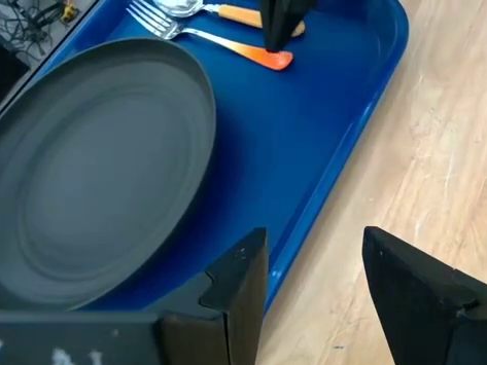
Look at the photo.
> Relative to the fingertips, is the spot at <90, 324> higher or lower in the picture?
lower
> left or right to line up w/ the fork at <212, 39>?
left
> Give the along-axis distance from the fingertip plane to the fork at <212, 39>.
26.9 centimeters
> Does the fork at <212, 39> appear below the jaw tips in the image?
no
